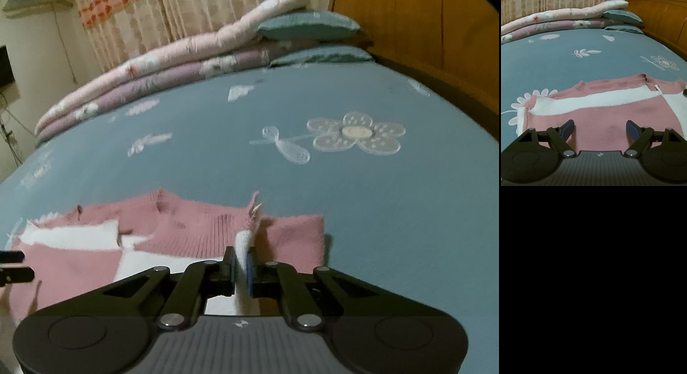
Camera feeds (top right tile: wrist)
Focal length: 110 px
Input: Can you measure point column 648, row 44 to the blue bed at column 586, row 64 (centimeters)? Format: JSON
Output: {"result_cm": 55.8}
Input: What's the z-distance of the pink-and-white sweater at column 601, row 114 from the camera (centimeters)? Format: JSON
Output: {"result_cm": 18.4}
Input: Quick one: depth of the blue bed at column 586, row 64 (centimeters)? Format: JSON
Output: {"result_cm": 35.0}
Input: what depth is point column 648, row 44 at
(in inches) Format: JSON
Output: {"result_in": 25.0}
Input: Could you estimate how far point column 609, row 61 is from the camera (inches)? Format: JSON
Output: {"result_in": 14.7}
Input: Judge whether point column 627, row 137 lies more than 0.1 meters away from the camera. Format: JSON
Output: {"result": true}
